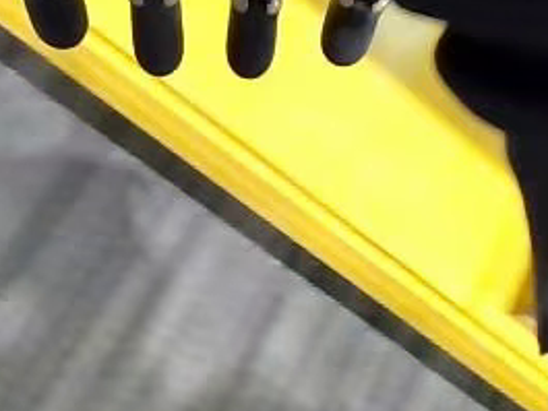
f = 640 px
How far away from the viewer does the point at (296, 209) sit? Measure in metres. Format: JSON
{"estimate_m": 0.468}

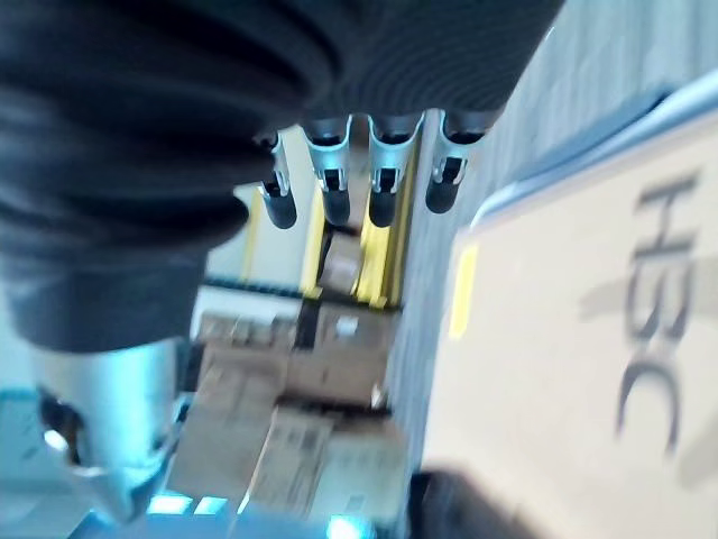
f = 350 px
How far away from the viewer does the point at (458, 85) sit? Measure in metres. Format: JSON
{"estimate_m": 0.077}

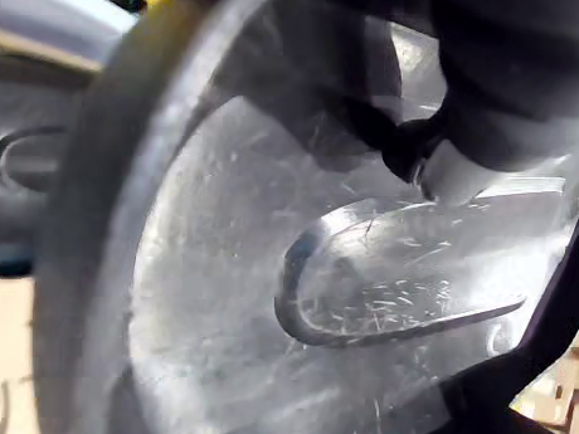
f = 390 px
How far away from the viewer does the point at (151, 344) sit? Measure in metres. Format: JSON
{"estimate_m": 0.111}

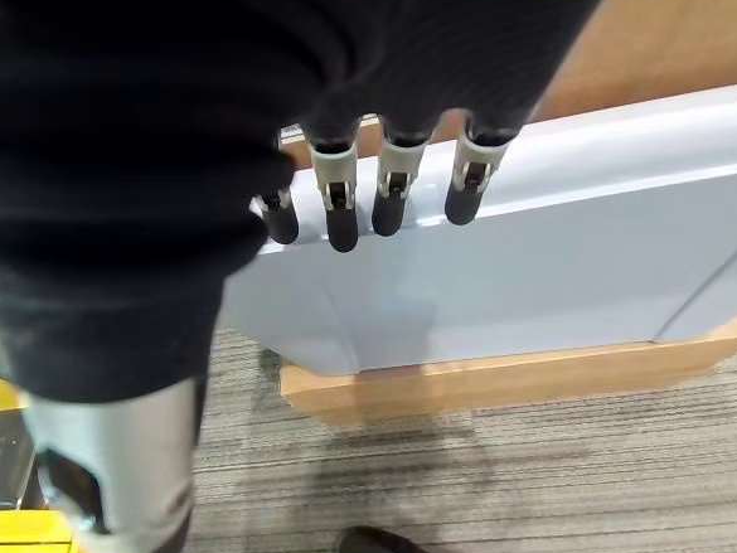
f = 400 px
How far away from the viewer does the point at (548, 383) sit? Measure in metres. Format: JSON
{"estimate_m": 0.489}

